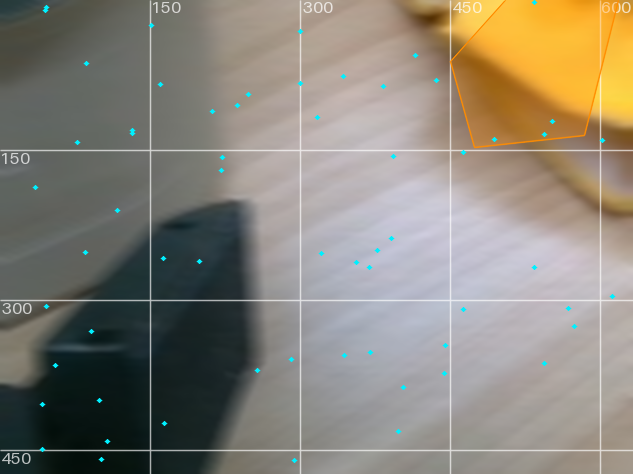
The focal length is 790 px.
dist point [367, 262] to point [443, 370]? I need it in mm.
The distance is about 27 mm.

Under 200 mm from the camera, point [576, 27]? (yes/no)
yes

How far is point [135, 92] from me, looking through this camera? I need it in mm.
I'd say 118 mm.

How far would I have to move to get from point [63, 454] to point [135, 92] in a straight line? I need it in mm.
It comes to 61 mm.

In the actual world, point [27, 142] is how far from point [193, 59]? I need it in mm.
It comes to 29 mm.

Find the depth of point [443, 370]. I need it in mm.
I'd say 147 mm.

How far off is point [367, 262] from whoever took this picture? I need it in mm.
Around 159 mm.

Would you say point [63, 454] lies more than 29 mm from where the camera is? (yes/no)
yes

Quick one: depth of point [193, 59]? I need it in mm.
It's about 128 mm away.

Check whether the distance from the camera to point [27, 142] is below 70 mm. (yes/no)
no

